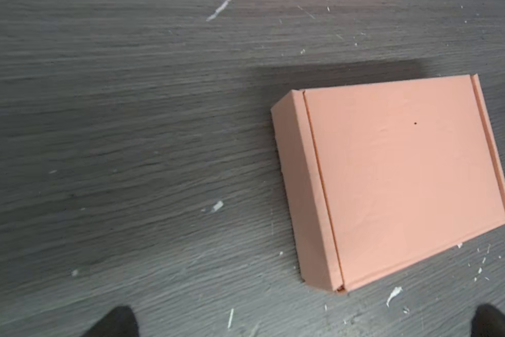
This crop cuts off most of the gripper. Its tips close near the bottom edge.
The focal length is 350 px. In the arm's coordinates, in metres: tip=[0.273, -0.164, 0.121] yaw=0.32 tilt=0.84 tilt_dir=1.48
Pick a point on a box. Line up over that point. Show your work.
Box: at (396, 186)
Going straight down, the gripper lands at: (215, 284)
Offset right in the picture ~ 0.094 m
Offset up in the picture ~ 0.049 m
Picture right, in the arm's axes = (cos(yaw), sin(yaw)) = (cos(0.32), sin(0.32)) = (0.949, 0.315)
Picture up, in the arm's axes = (-sin(yaw), cos(yaw)) = (-0.315, 0.949)
Move = offset right * picture right + offset up * picture up = 0.094 * (0.949, 0.315) + 0.049 * (-0.315, 0.949) = (0.074, 0.076) m
Target = tip + move = (0.273, -0.164) + (0.074, 0.076) = (0.347, -0.088) m
Distance to move = sqrt(0.074**2 + 0.076**2) = 0.106 m
Lined up before moving (within 0.02 m)? 0.106 >= 0.02, so no
